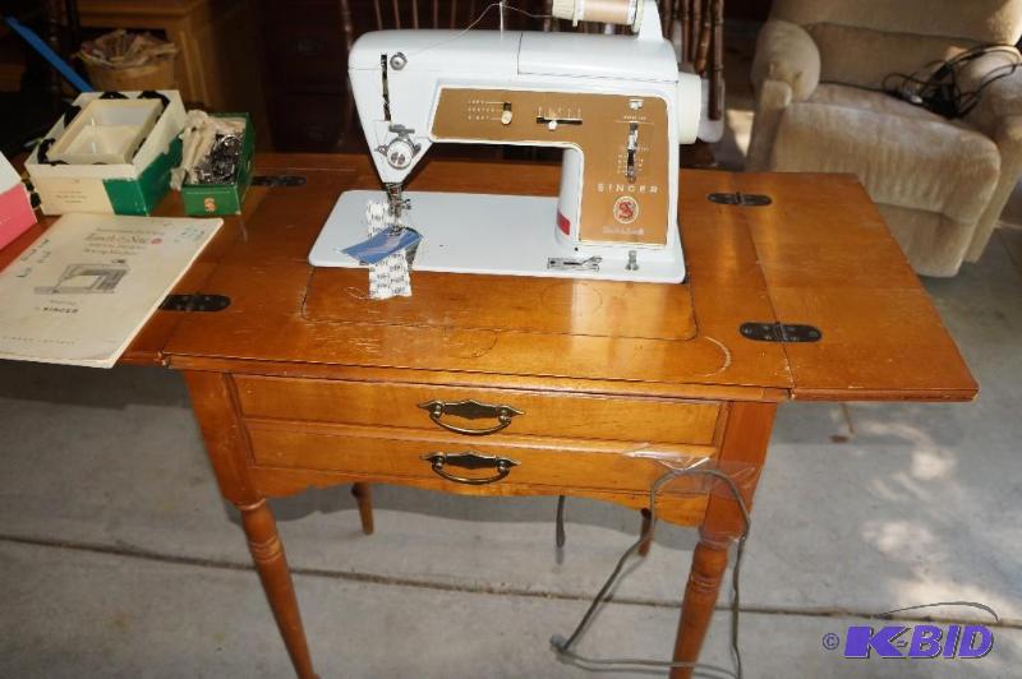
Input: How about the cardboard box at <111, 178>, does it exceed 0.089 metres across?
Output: yes
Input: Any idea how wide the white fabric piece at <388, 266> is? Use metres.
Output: 0.04 metres
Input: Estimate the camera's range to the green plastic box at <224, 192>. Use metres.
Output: 1.26 metres
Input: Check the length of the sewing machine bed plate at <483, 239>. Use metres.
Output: 0.36 metres
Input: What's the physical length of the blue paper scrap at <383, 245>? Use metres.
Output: 0.08 metres
